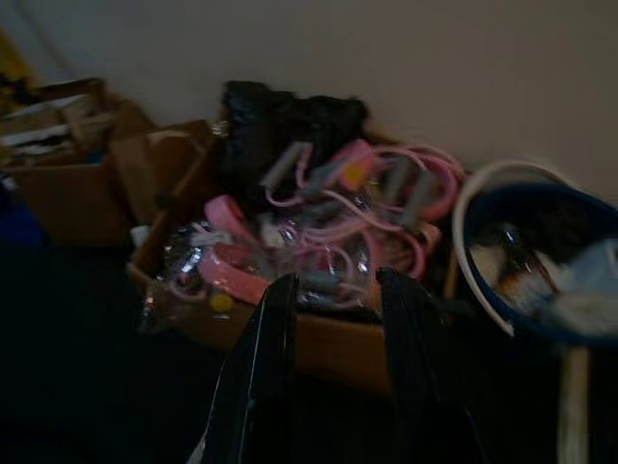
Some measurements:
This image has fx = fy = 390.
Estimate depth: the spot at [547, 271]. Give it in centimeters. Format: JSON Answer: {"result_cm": 65.6}
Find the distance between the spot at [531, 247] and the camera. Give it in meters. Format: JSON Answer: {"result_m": 0.681}
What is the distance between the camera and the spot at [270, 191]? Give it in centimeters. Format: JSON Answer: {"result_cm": 70.8}
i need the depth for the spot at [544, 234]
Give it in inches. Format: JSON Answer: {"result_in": 26.3}
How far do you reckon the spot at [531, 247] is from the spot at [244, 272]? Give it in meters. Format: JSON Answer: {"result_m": 0.492}
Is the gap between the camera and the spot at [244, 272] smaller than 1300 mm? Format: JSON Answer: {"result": true}
